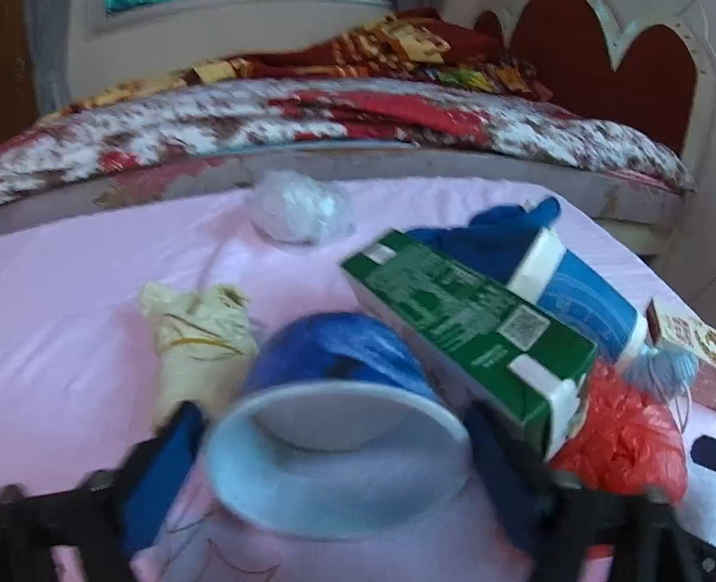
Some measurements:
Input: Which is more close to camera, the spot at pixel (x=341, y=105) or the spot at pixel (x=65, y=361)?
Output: The spot at pixel (x=65, y=361)
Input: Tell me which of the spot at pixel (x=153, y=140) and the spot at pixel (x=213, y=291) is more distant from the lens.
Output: The spot at pixel (x=153, y=140)
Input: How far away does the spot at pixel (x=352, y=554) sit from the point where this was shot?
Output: 11.3 centimetres
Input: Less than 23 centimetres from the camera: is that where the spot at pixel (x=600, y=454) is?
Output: Yep
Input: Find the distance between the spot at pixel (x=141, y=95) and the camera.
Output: 85.9 centimetres
